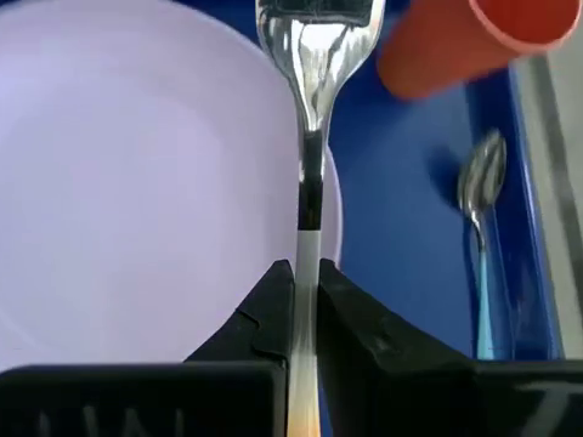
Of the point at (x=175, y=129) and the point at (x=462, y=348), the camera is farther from the point at (x=462, y=348).
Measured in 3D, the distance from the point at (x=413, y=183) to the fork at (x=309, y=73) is 242 mm.
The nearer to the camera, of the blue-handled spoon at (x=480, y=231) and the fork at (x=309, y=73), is the fork.
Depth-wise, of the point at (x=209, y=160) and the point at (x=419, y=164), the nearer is the point at (x=209, y=160).
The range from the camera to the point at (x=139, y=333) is 234 mm.
